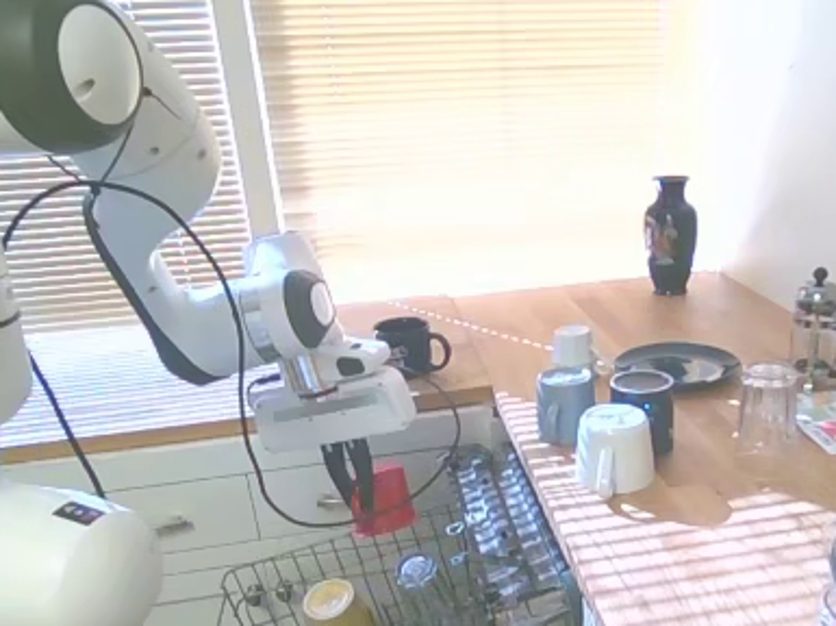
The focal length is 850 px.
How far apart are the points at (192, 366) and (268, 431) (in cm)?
18.0
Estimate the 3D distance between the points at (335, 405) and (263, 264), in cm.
19.6
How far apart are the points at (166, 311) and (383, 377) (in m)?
0.24
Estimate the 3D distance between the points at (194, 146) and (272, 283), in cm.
20.4
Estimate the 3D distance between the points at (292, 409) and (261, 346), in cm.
16.8
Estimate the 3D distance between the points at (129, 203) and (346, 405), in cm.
37.9
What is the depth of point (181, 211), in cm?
70.3
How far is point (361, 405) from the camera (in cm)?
100.5
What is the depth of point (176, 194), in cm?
68.5
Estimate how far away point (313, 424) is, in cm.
102.8
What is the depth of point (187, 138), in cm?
66.6
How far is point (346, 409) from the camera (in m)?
1.01
